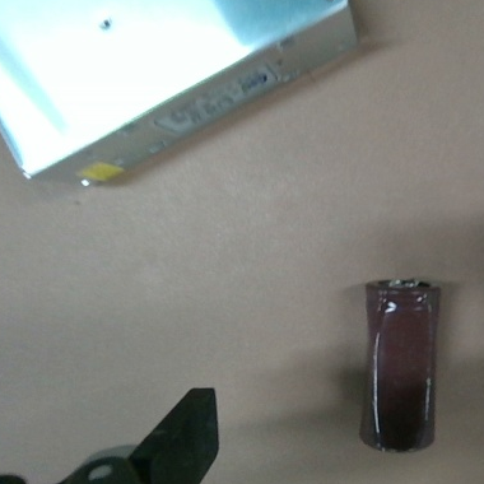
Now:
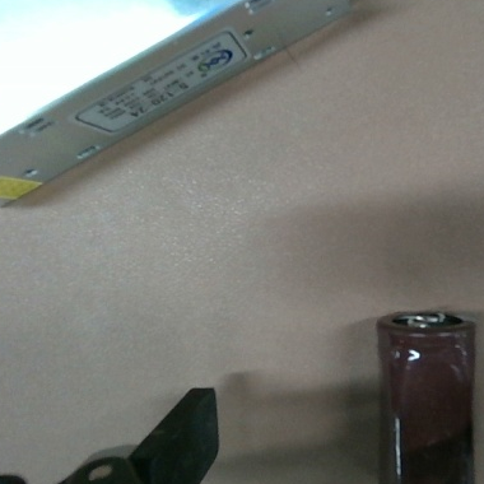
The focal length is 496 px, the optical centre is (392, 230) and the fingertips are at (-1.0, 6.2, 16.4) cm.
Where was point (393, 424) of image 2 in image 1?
[373, 361]
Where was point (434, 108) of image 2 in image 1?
[421, 122]
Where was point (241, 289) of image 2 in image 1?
[266, 256]
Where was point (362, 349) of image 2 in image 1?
[356, 307]
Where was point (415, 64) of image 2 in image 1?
[407, 86]
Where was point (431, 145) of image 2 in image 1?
[417, 150]
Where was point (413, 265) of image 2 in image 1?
[398, 243]
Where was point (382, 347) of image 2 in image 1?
[369, 302]
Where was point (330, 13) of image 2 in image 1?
[342, 48]
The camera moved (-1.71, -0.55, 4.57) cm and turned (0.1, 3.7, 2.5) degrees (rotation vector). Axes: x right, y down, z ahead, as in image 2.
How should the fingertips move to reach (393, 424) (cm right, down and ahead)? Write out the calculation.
Match in image 1: (373, 361)
Lens distortion: small
With the camera's turn undone = (373, 361) rotated by (-0.1, -3.7, -2.5) degrees = (347, 364)
Parallax in y = 364 − 424 = -60 px
Pixels from centre = 364 − 230 = 134 px
Depth = (focal length × move down − pixels from centre × move ahead) / parallax = (496 × (-0.55) − 134 × 4.57) / (-60) = (-272.8 − 612.38) / (-60) = -885.18 / (-60) = 14.8 cm
Right of the camera = (x − centre x) × depth / focal length = (393 − 392) × 14.8 / 496 = 0.0 cm
Down from the camera = (y − centre y) × depth / focal length = (424 − 230) × 14.8 / 496 = 5.8 cm
Offset = (right, down, depth) − fingertips = (0.0, 5.8, 14.8) − (-1.0, 6.2, 16.4) = (1.0, -0.4, -1.6) cm
Would closing now pinch that exact spot? yes
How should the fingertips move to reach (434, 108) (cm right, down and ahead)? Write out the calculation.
Match in image 1: (421, 122)
Lens distortion: small
With the camera's turn undone = (421, 122) rotated by (-0.1, -3.7, -2.5) degrees = (384, 123)
Parallax in x = 384 − 434 = -50 px
Pixels from centre = 384 − 392 = -8 px
Depth = (focal length × move right − pixels from centre × move ahead) / parallax = (496 × (-1.71) − (-8) × 4.57) / (-50) = (-848.16 − (-36.56)) / (-50) = -811.6 / (-50) = 16.2 cm
Right of the camera = (x − centre x) × depth / focal length = (434 − 392) × 16.2 / 496 = 1.4 cm
Down from the camera = (y − centre y) × depth / focal length = (108 − 230) × 16.2 / 496 = -4.0 cm
Offset = (right, down, depth) − fingertips = (1.4, -4.0, 16.2) − (-1.0, 6.2, 16.4) = (2.4, -10.2, -0.2) cm
Would closing now pinch that exact spot? no
